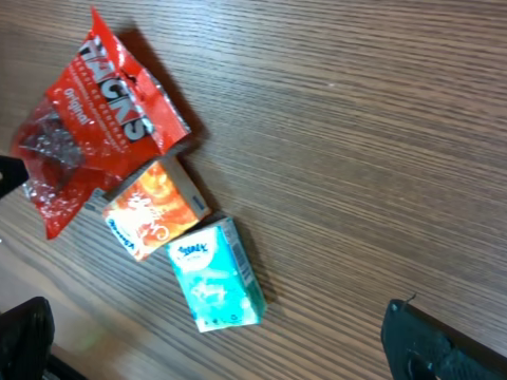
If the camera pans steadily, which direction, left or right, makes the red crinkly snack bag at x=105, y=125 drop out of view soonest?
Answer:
Right
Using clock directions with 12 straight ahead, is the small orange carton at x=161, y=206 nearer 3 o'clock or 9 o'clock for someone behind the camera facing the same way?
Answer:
9 o'clock
